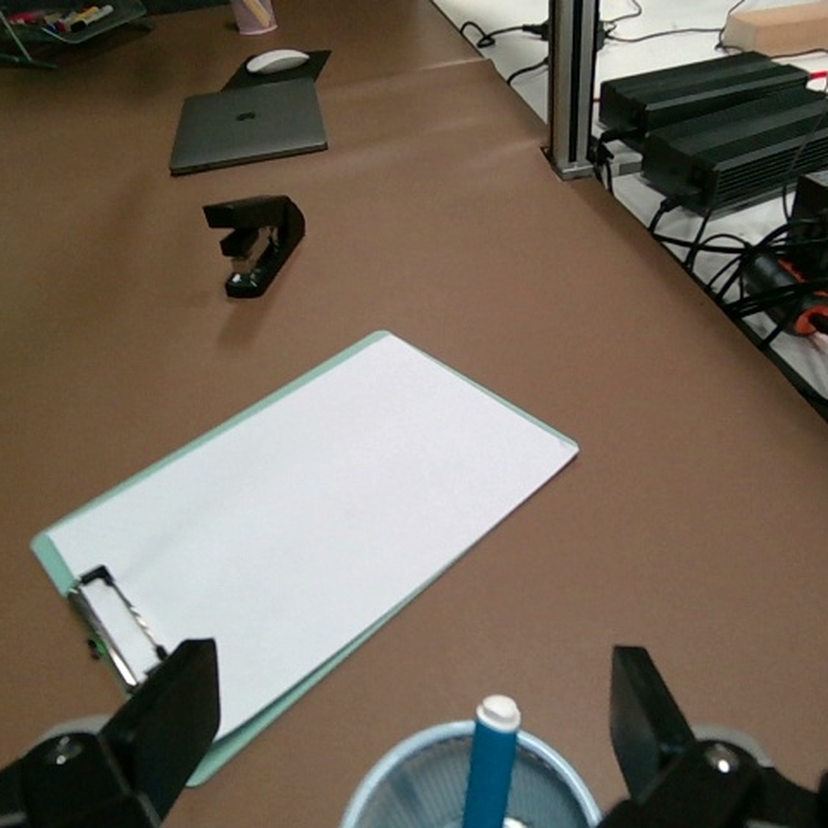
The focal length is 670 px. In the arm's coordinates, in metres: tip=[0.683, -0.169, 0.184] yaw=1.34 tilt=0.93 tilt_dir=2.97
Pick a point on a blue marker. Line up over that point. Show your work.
Blue marker: at (490, 759)
Where the gripper would land: (455, 788)
Gap right in the image: about 0.014 m
Gap up in the image: about 0.003 m
Image right, in the arm's axes = (cos(yaw), sin(yaw)) = (cos(1.34), sin(1.34)) = (0.229, 0.973)
Image up, in the arm's axes = (-sin(yaw), cos(yaw)) = (-0.973, 0.229)
Move = gap right * image right + gap up * image up = 0.014 * (0.229, 0.973) + 0.003 * (-0.973, 0.229) = (0.000, 0.014) m
Target = tip + move = (0.683, -0.169) + (0.000, 0.014) = (0.683, -0.155) m
Distance to move = sqrt(0.000^2 + 0.014^2) = 0.014 m
Lined up to begin with (within 0.02 m)? 0.014 < 0.02, so yes
